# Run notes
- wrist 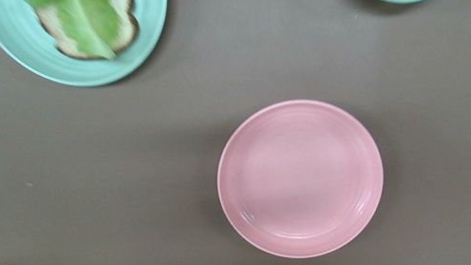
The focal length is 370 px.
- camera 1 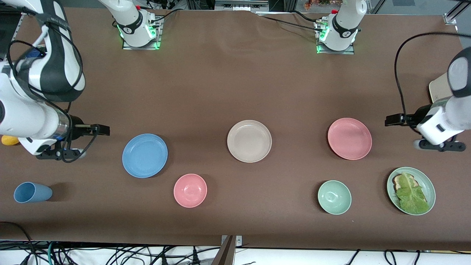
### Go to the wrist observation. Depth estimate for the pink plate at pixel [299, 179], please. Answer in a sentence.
The distance between the camera and the pink plate at pixel [299, 179] comes out to 45.8 centimeters.

